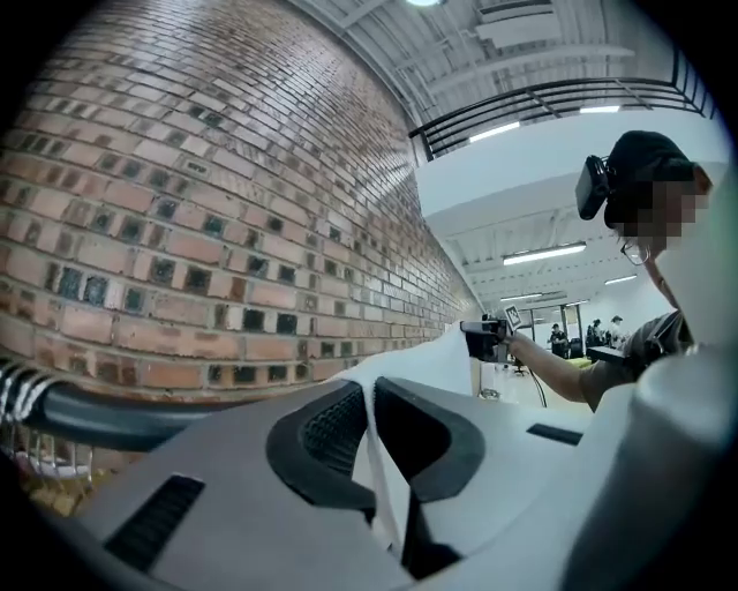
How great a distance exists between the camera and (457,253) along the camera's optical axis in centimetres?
268.2

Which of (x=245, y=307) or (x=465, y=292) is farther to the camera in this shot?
(x=465, y=292)

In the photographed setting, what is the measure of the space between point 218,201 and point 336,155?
21.11 inches

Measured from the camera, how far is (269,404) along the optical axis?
0.07 m

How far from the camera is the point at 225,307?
0.29 m

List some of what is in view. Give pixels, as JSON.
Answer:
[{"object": "dark rail", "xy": [104, 414]}]

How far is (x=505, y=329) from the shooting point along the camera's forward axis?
0.38m

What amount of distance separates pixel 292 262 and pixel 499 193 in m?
1.45

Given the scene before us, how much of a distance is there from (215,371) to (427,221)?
1.59 metres

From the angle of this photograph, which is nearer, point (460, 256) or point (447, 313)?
point (447, 313)

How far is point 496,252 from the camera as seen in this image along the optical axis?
2582mm

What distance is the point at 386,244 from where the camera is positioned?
0.81 m

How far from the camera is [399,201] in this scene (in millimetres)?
1029

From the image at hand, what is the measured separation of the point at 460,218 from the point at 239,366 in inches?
66.22

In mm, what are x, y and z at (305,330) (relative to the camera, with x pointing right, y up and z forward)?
(-158, -96, 426)

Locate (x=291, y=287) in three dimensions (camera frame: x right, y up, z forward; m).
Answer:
(-0.189, 0.013, 0.413)

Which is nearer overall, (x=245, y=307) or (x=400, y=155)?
(x=245, y=307)

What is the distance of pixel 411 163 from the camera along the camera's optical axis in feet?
4.90
